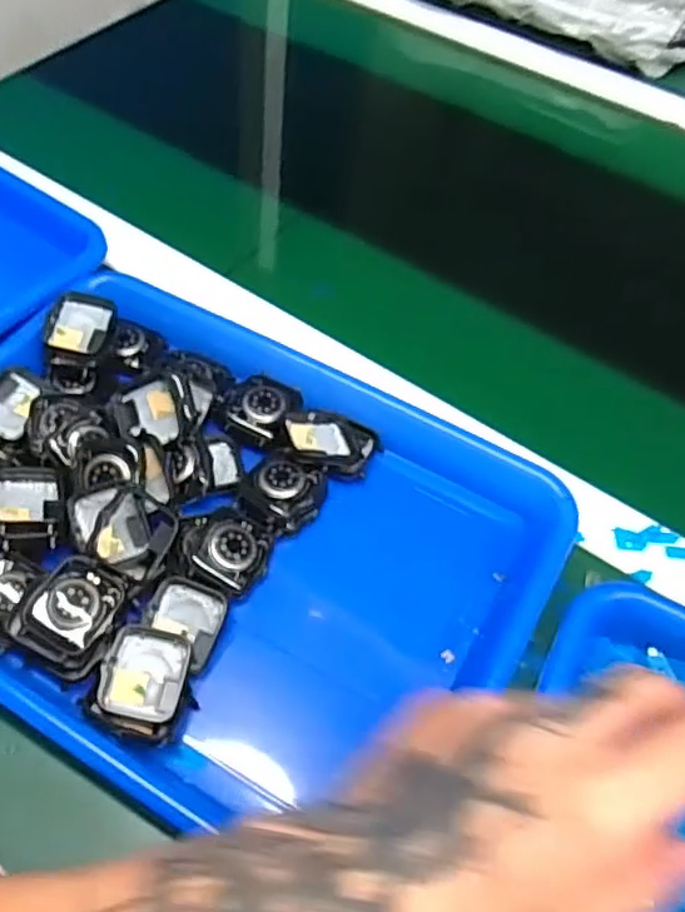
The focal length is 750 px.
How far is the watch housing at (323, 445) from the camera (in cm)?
42.8
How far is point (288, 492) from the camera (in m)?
0.401
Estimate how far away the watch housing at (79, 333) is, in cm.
45.5
